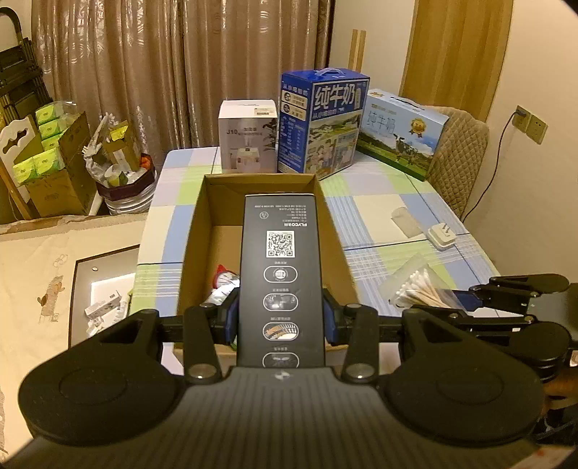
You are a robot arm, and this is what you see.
the spot at pixel (293, 134) or the spot at pixel (138, 215) farther away = spot at pixel (138, 215)
the spot at pixel (116, 41) distance from lens (cm) = 106.3
the spot at pixel (150, 145) range from camera (cm) = 158.3
the spot at pixel (437, 36) depth value (cm) = 62.1
camera-to-spot at pixel (283, 319) distance (cm) = 12.2
